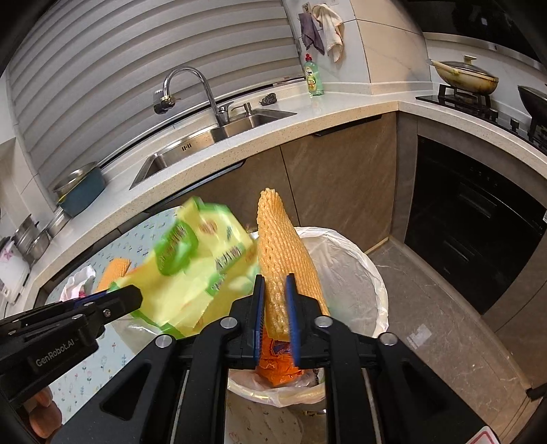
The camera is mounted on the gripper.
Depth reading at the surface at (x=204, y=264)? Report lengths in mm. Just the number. 153
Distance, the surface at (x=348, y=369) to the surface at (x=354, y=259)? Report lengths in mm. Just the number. 241
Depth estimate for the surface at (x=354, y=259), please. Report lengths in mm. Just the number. 278
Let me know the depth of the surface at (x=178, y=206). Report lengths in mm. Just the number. 484
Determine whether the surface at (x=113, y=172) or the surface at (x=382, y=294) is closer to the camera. surface at (x=382, y=294)
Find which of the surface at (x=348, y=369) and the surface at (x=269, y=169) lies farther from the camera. surface at (x=269, y=169)
